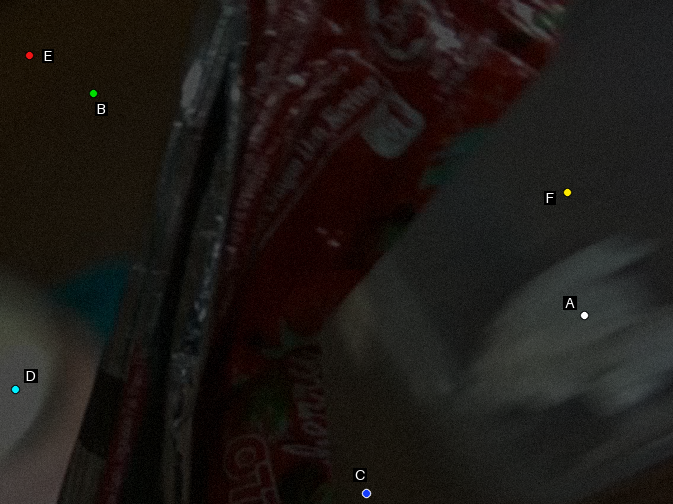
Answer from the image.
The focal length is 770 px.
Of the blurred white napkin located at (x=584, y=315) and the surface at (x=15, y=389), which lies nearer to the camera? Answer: The surface at (x=15, y=389)
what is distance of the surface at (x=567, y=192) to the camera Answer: About 0.400 m
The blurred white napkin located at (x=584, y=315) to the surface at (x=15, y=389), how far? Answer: About 0.242 m
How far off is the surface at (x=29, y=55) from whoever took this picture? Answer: About 0.422 m
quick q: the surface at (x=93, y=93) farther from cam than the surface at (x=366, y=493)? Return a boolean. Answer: True
